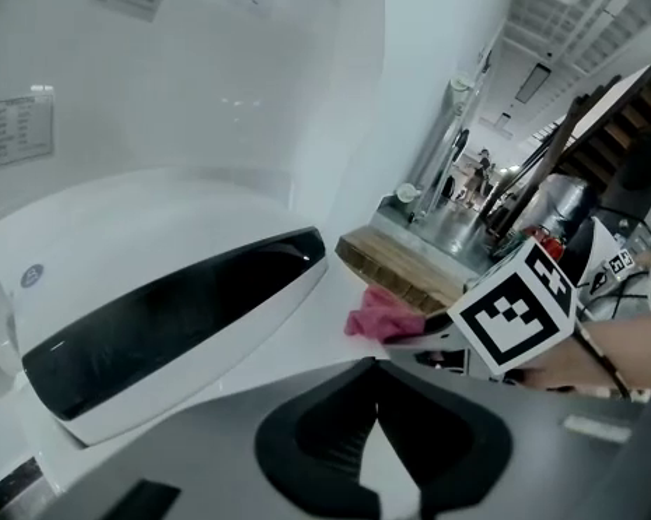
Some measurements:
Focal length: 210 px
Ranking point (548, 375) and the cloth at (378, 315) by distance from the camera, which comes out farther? the cloth at (378, 315)
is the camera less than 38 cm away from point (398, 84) no
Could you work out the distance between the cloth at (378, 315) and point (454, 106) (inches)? 65.0 in
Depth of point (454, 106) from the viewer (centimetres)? 110.0 cm
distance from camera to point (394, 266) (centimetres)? 98.6 cm
